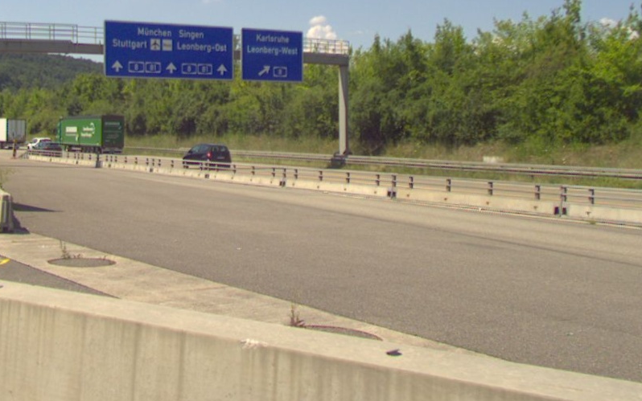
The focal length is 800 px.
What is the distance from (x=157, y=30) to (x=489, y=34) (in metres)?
22.2

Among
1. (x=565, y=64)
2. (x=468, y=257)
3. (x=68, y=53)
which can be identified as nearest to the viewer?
(x=468, y=257)

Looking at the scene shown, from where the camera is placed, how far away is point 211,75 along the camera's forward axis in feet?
172

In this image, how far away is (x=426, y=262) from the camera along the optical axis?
1054cm

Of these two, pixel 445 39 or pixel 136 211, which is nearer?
pixel 136 211

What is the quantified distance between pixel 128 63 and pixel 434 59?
22474 millimetres

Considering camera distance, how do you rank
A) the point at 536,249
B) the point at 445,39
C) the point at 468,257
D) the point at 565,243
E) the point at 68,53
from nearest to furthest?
the point at 468,257, the point at 536,249, the point at 565,243, the point at 68,53, the point at 445,39

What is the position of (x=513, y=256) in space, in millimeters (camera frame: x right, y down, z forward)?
(2538, 711, 11819)

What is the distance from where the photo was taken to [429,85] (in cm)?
5877

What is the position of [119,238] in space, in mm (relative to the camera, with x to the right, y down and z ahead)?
(-2876, 547, 11296)

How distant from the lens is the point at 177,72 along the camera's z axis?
167 ft

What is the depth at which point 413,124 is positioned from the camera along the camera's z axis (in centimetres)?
5859

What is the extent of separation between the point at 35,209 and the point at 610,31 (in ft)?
140

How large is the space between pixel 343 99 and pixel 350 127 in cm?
304

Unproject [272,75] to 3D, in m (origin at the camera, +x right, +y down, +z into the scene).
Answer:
(-3.37, -8.36, 55.06)

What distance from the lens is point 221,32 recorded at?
52.5 m

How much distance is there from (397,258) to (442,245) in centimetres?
224

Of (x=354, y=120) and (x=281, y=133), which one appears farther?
(x=281, y=133)

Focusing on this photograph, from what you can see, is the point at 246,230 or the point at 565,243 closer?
the point at 246,230

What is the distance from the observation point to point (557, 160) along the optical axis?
4757 centimetres

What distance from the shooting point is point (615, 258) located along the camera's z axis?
12.4 meters

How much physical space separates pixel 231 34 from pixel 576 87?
820 inches

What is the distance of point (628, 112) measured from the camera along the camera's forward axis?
157ft
